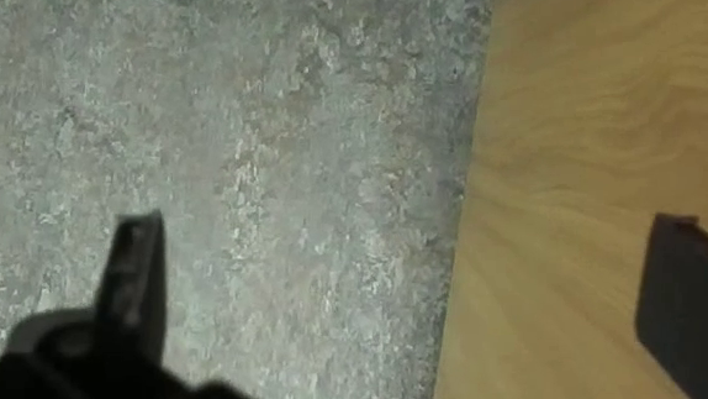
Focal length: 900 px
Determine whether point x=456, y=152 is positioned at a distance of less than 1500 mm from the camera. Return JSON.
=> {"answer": true}
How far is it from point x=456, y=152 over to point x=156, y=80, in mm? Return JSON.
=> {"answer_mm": 311}
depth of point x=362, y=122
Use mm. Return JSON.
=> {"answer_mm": 909}
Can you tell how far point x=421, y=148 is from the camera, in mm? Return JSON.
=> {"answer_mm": 911}
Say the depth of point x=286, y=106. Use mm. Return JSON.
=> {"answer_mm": 908}
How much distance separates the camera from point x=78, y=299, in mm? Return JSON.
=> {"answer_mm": 929}
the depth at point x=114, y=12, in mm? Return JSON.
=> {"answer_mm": 903}
